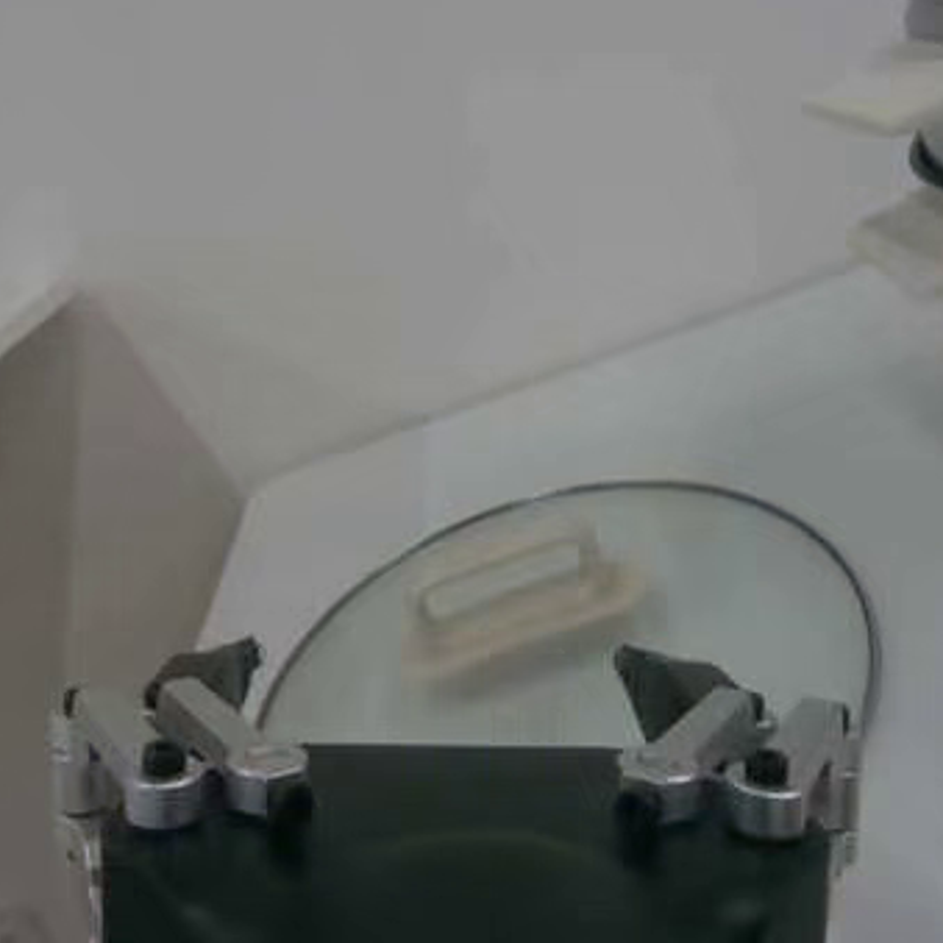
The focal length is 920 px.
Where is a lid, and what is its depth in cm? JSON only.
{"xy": [460, 652], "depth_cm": 38.6}
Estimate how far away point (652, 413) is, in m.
0.572
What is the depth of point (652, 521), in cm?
47.0
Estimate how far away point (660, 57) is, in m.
0.594
